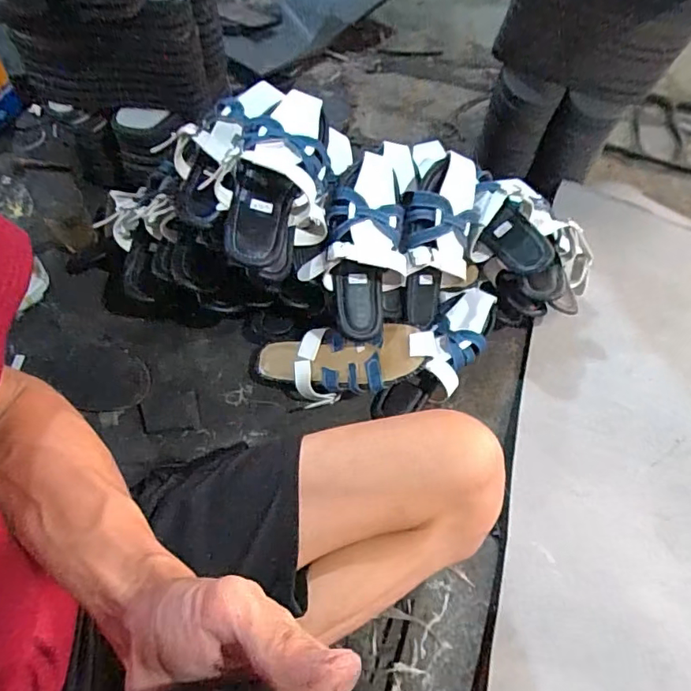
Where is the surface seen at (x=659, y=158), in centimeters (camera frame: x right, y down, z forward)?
(59.5, -35.2, 98.8)

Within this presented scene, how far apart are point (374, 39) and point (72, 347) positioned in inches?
37.09

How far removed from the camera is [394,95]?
104.1 centimetres

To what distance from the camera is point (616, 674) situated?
53.4 centimetres

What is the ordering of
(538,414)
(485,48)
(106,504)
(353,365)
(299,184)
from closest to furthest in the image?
(106,504)
(299,184)
(353,365)
(538,414)
(485,48)

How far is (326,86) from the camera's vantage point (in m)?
1.081

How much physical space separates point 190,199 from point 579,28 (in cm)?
57.6

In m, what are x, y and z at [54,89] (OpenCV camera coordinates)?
(-0.424, -0.371, 0.760)

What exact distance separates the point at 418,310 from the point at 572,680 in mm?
461

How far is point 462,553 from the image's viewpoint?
450 millimetres

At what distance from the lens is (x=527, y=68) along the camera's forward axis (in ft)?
2.612

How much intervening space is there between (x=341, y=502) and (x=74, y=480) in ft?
0.668

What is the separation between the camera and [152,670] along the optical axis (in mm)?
223

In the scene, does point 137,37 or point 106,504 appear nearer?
point 106,504

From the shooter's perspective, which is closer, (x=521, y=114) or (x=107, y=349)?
(x=107, y=349)

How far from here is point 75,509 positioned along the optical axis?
1.003ft

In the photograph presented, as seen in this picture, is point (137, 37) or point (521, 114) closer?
point (137, 37)

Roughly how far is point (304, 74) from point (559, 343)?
0.738 m

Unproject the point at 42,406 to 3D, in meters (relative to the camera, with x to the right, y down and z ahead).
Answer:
(-0.212, 0.043, 0.359)

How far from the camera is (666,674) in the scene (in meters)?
0.542

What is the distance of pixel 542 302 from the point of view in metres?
0.699

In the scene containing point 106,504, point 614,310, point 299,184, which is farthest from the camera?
point 614,310

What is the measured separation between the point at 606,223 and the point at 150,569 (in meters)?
0.867
